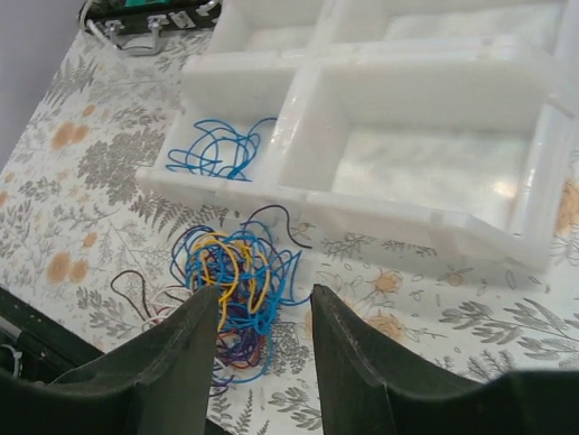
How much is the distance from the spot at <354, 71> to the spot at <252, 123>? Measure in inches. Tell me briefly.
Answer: The estimated distance from the spot at <252, 123> to the spot at <354, 71> is 5.9 inches.
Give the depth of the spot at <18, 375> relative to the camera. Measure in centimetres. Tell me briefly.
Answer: The spot at <18, 375> lies at roughly 45.5 centimetres from the camera.
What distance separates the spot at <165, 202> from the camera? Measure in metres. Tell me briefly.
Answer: The spot at <165, 202> has a depth from the camera of 0.477 metres.
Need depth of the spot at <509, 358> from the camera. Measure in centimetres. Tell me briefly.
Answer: The range from the camera to the spot at <509, 358> is 27.9 centimetres.
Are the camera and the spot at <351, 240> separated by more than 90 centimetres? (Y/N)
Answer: N
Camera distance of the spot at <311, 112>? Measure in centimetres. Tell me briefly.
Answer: From the lens, the spot at <311, 112> is about 33.9 centimetres away.
